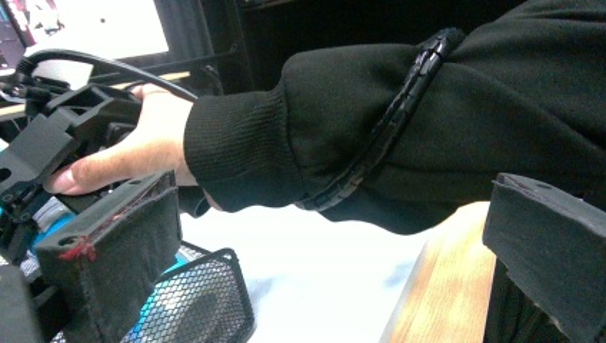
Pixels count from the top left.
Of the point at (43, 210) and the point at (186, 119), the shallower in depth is the point at (186, 119).
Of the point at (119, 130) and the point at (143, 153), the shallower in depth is the point at (143, 153).
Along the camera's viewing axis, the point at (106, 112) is 19.5 centimetres out.
